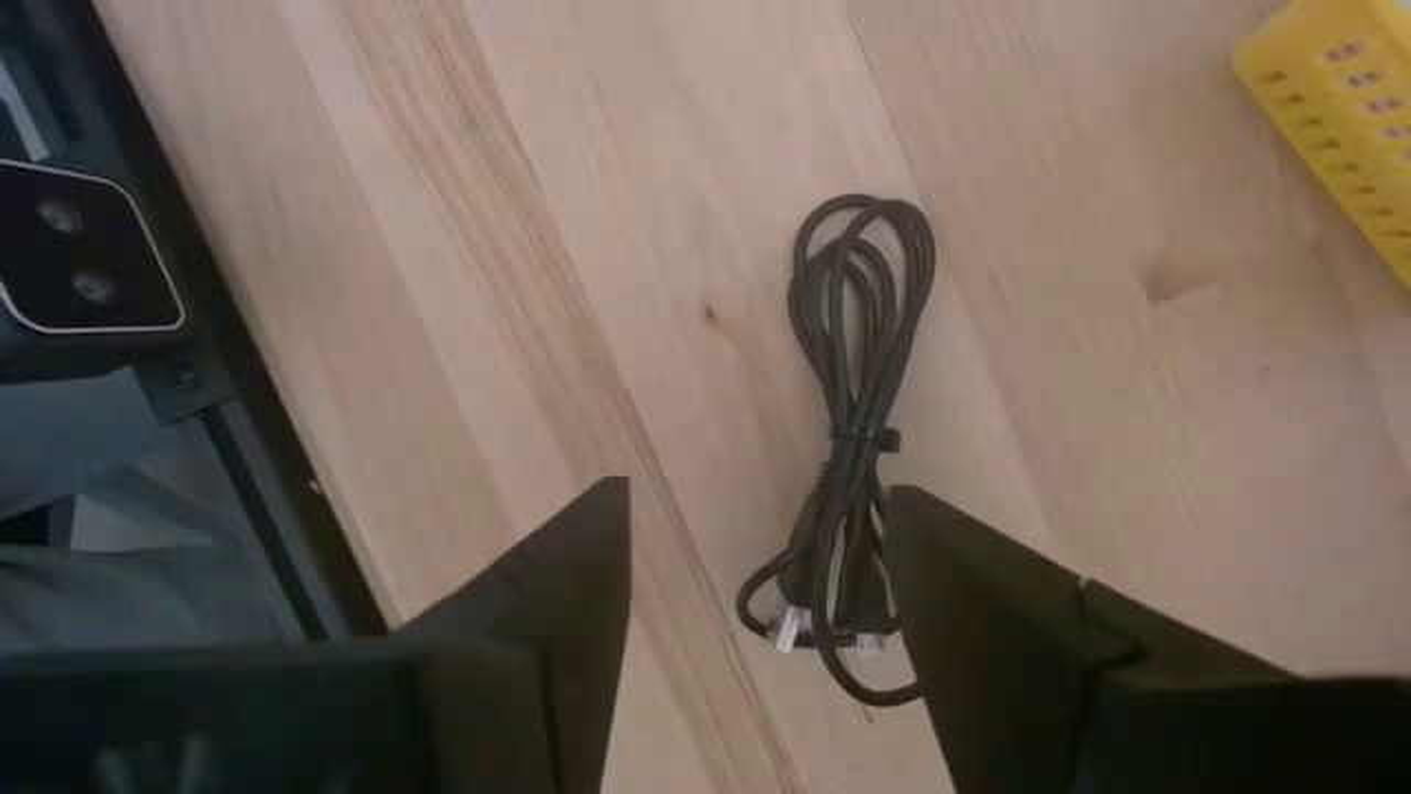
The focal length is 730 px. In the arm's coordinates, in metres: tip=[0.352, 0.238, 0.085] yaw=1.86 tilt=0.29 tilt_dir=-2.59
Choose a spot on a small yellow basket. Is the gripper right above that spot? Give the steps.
Small yellow basket: at (1326, 58)
Where the gripper would land: (768, 435)
Offset right in the image ≈ 0.126 m
Offset up in the image ≈ 0.092 m
Image right, in the arm's axes = (cos(yaw), sin(yaw)) = (cos(1.86), sin(1.86)) = (-0.285, 0.958)
Image up, in the arm's axes = (-sin(yaw), cos(yaw)) = (-0.958, -0.285)
Move = offset right * image right + offset up * image up = 0.126 * (-0.285, 0.958) + 0.092 * (-0.958, -0.285) = (-0.124, 0.094) m
Goal = tip + move = (0.352, 0.238) + (-0.124, 0.094) = (0.228, 0.332) m
Distance to move = sqrt((-0.124)^2 + 0.094^2) = 0.156 m
Lined up (within 0.02 m)? 0.156 >= 0.02, so no
